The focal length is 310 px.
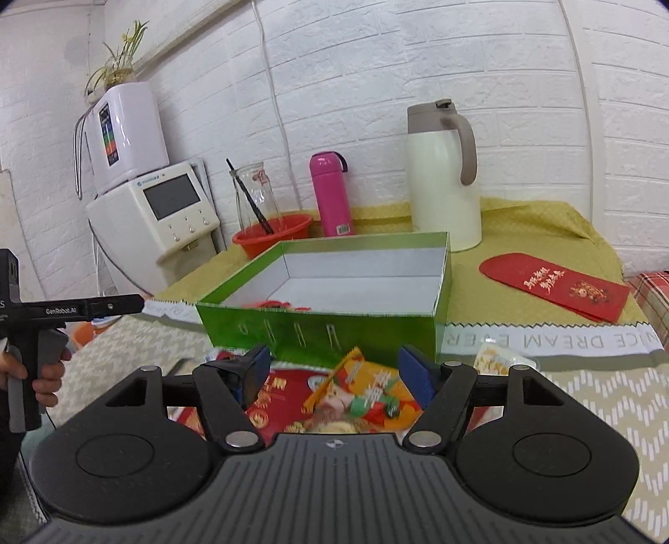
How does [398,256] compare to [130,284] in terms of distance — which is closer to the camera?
[398,256]

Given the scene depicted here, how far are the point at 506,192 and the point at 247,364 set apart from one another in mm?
606

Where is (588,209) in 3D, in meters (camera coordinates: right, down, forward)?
(0.511, -0.127, 0.470)

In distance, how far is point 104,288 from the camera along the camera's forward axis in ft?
3.10

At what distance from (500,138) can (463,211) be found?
0.609 ft

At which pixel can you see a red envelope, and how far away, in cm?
(556, 287), 33.6 cm

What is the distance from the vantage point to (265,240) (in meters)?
0.60

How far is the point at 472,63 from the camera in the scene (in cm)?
45.5

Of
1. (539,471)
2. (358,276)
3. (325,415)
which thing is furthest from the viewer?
(358,276)

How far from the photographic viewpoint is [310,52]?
1.862ft

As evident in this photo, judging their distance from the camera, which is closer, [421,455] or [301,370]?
[421,455]

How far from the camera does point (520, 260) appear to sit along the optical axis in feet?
1.39

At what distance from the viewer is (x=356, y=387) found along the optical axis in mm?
245

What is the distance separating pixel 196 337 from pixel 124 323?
0.24 m

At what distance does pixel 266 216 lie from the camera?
0.66 metres

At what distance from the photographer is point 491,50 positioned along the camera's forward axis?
1.394 feet

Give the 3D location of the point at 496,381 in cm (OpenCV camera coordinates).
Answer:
(5.0, 3.4, 8.3)

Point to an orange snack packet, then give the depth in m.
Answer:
[363,398], 0.234 m

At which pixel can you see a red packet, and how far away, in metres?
(274, 398), 0.240 metres

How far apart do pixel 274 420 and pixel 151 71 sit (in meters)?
1.11
